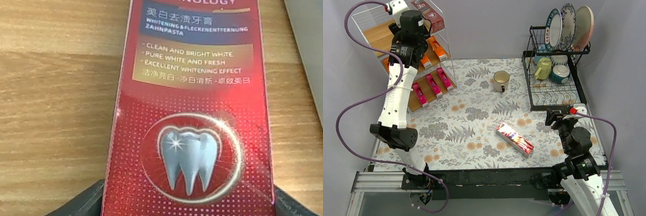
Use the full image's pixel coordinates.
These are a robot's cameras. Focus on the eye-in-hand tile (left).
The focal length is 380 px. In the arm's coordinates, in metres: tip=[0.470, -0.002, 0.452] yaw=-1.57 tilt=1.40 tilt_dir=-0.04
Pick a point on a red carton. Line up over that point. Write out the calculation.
Red carton: at (193, 102)
Where the gripper would land: (186, 189)
Offset right in the picture: about -0.004 m
Offset up in the picture: about 0.021 m
Picture right, in the arm's axes = (cos(yaw), sin(yaw)) = (cos(-1.57), sin(-1.57)) = (0.001, -1.000)
Picture up, in the arm's axes = (-sin(yaw), cos(yaw)) = (1.000, 0.001)
Move = offset right * picture right + offset up * picture up = -0.004 * (0.001, -1.000) + 0.021 * (1.000, 0.001) = (0.021, 0.004) m
Target = tip + move = (0.470, -0.002) + (0.021, 0.004) = (0.491, 0.002) m
Distance to move = sqrt(0.021^2 + 0.004^2) = 0.021 m
Lined up to begin with (within 0.02 m)? 0.021 >= 0.02, so no
